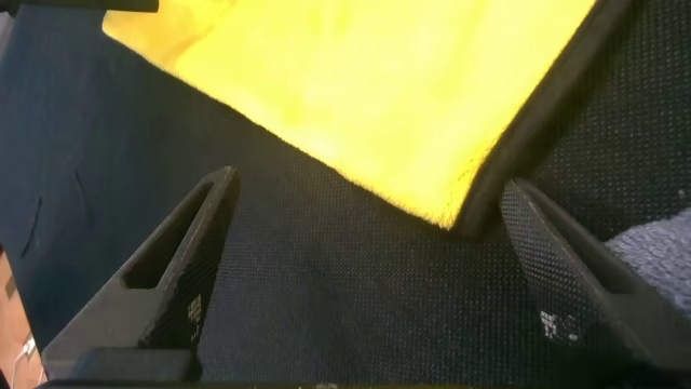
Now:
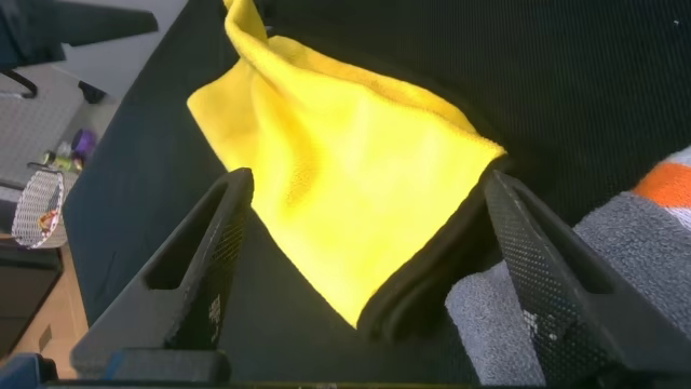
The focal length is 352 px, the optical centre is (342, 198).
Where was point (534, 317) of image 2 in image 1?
on the gripper
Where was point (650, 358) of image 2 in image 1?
on the gripper
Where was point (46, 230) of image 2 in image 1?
out of view
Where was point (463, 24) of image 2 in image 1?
out of view
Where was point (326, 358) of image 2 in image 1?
[353, 349]
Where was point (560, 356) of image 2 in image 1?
on the gripper
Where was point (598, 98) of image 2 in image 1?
out of view
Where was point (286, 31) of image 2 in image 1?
out of view
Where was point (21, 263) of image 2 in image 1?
out of view
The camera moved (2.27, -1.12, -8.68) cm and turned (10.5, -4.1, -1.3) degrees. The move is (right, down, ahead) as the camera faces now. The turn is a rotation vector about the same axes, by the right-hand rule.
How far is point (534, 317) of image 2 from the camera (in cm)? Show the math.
Same point in image 1: it moves with the camera, so can't triangulate
Depth by eye ≈ 9.6 cm
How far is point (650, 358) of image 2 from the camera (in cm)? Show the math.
Same point in image 1: it moves with the camera, so can't triangulate
Depth by eye ≈ 6.5 cm
